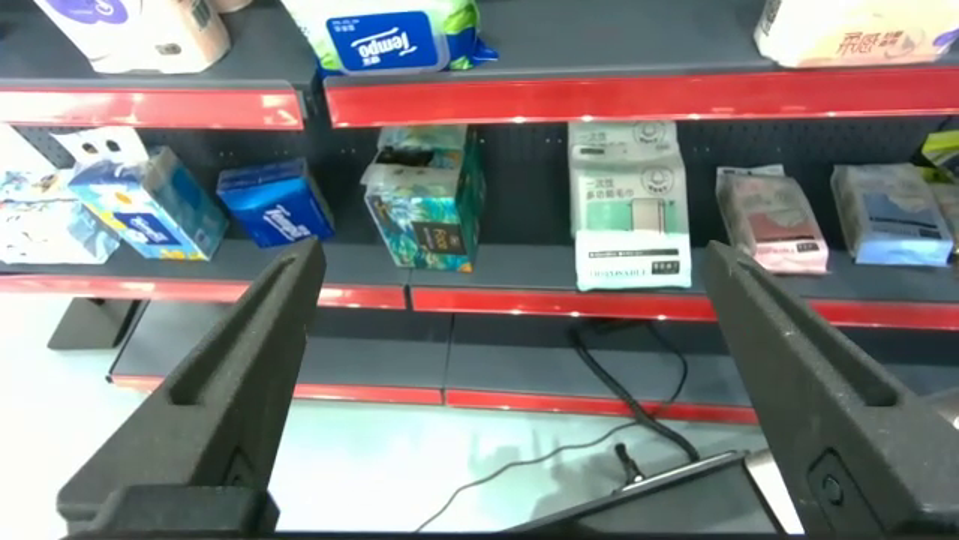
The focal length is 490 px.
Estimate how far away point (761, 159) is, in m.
0.885
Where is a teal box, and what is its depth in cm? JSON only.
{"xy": [424, 200], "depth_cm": 66.3}
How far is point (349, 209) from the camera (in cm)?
89.2
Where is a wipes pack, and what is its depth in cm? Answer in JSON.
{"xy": [627, 171], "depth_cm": 77.6}
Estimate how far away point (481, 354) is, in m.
1.085
